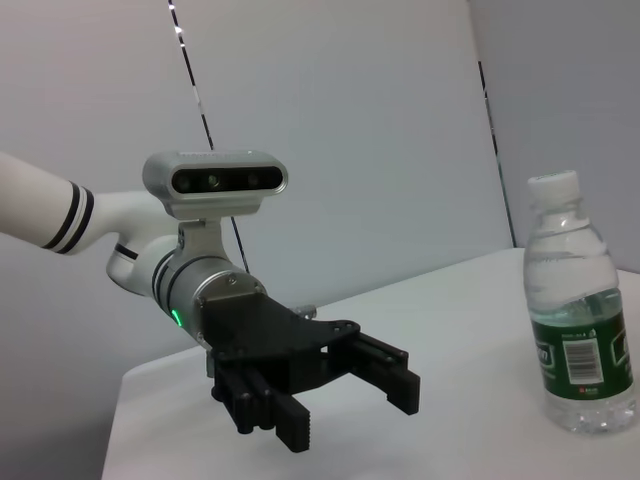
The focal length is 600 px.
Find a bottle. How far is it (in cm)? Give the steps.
Position in the image: (580, 319)
Opposite edges: (550, 175), (599, 433)
Span in the image = √((599 − 550)² + (433 − 175)²) = 263 px
True span ≈ 17.9 cm
Depth = focal length × true span ÷ span in the image = 600 × 17.9 ÷ 263 = 40.8 cm
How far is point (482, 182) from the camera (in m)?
0.913
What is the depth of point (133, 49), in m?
0.763
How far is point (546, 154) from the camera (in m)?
0.795
